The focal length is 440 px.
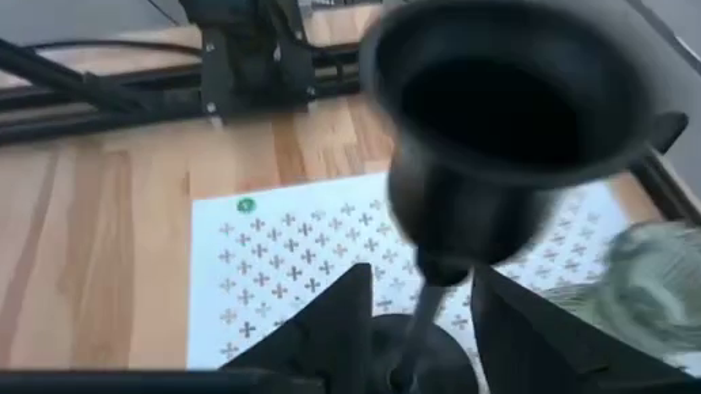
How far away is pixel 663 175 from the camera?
1.364 feet

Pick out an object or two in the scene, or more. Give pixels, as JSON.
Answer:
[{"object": "thin stem", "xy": [420, 317]}]

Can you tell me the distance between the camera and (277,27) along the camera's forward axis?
0.463 meters

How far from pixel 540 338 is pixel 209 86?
1.611 ft

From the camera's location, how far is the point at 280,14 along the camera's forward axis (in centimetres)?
44.4

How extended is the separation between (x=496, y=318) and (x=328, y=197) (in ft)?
0.547

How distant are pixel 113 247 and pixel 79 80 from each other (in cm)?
17.6

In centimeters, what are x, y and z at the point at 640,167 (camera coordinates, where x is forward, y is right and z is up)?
(42.8, 29.6, 3.0)

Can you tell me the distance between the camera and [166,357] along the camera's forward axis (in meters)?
0.352

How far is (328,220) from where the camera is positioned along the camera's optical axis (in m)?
0.233

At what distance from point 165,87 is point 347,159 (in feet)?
0.770

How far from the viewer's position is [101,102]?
476mm

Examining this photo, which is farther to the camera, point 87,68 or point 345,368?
point 87,68

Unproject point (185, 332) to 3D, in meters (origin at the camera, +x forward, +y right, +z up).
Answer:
(0.364, -0.133, -0.109)

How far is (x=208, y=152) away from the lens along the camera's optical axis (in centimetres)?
47.9

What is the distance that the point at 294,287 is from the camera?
21.2 cm

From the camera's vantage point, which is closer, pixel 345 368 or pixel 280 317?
pixel 345 368

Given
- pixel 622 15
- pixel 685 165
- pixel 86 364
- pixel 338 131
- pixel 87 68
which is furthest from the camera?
pixel 622 15
